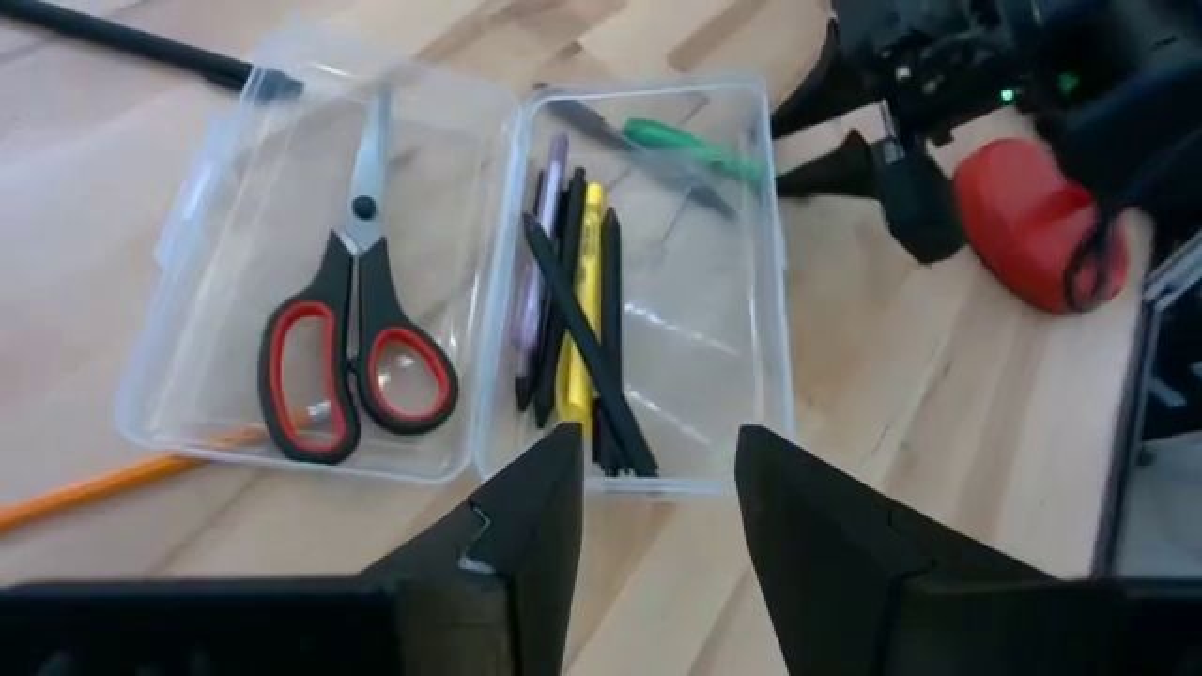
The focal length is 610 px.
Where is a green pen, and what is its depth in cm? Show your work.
Location: (652, 134)
Endpoints: (625, 124), (761, 173)
Span in the image = √((761 - 625)² + (173 - 124)²) = 145 px
Actual span ≈ 9.6 cm
Distance = focal length × actual span / span in the image = 610 × 9.6 / 145 = 40.4 cm
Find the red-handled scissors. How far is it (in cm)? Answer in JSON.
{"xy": [357, 237], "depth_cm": 27.6}
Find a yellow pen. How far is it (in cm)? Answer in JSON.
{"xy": [573, 385], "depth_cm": 26.8}
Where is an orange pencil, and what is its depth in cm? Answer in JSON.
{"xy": [153, 470], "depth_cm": 22.5}
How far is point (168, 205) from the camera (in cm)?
26.7
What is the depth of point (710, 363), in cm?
33.1
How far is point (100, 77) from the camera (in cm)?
27.9
